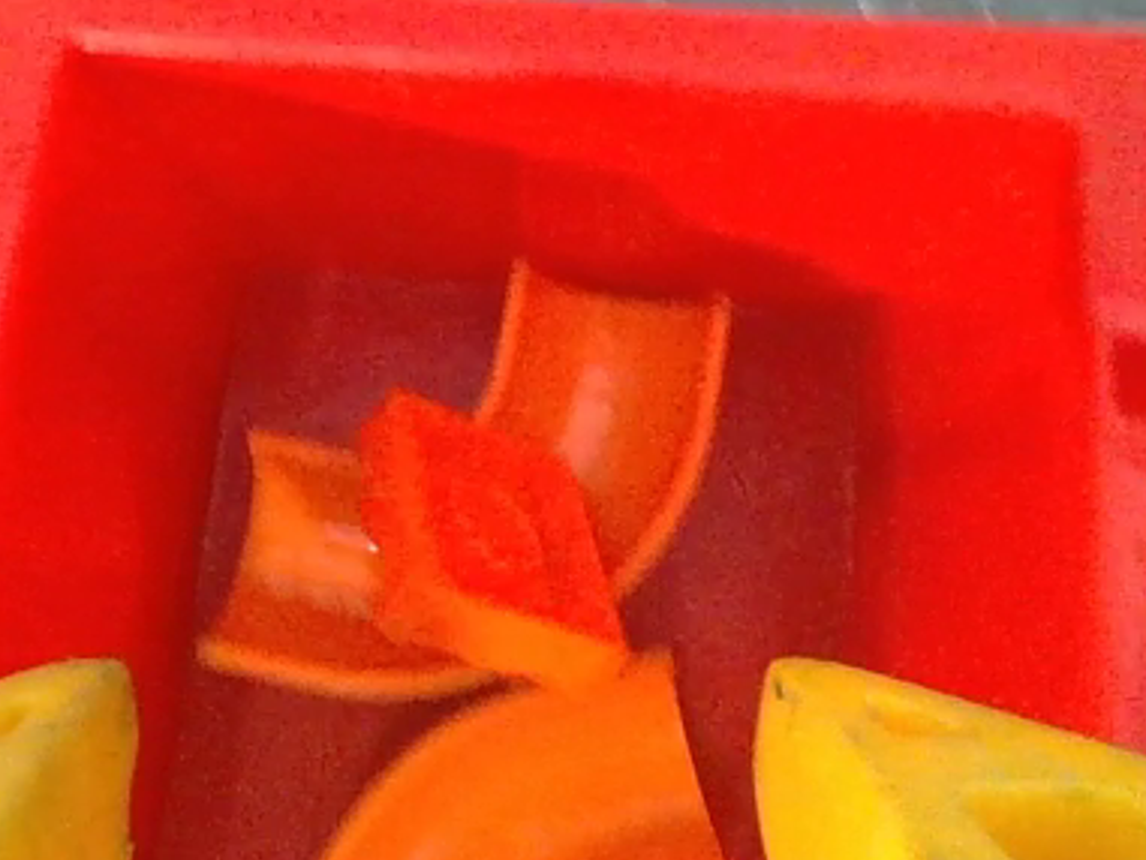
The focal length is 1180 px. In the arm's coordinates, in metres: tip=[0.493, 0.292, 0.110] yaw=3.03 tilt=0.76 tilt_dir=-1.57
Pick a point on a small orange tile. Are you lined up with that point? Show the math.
Small orange tile: at (491, 533)
Where the gripper would land if it went straight down: (499, 689)
Offset right in the picture ≈ 0.000 m
Offset up in the picture ≈ 0.019 m
Picture right, in the arm's axes = (cos(yaw), sin(yaw)) = (cos(3.03), sin(3.03)) = (-0.994, 0.111)
Picture up, in the arm's axes = (-sin(yaw), cos(yaw)) = (-0.111, -0.994)
Move = offset right × picture right + offset up × picture up = 0.000 × (-0.994, 0.111) + 0.019 × (-0.111, -0.994) = (-0.002, -0.019) m
Goal = tip + move = (0.493, 0.292) + (-0.002, -0.019) = (0.491, 0.273) m
Length of the move = √((-0.002)² + (-0.019)²) = 0.019 m
Lined up (within 0.02 m)? 0.019 < 0.02, so yes
